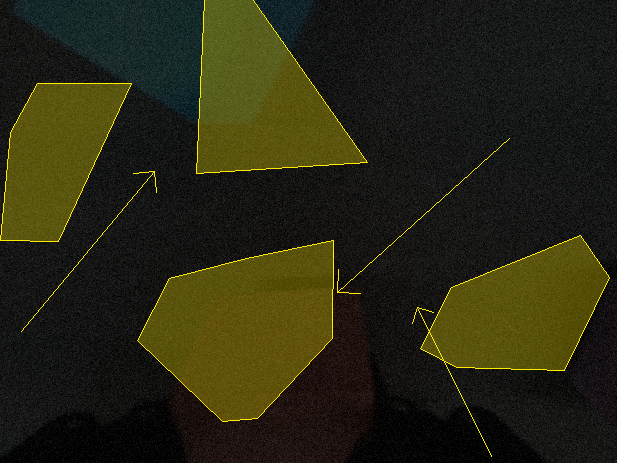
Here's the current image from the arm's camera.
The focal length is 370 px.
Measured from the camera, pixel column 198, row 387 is 11.1cm away.
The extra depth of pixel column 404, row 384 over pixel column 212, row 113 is 7.5cm.
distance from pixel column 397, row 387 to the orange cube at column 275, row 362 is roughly 10.0cm
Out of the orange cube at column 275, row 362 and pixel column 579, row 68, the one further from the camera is pixel column 579, row 68.
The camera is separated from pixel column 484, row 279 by 17.0cm.
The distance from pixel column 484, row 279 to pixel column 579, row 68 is 9.2cm.
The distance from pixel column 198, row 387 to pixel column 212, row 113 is 8.3cm.
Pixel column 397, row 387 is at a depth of 19.1cm.
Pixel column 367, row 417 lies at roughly 10.5cm from the camera.
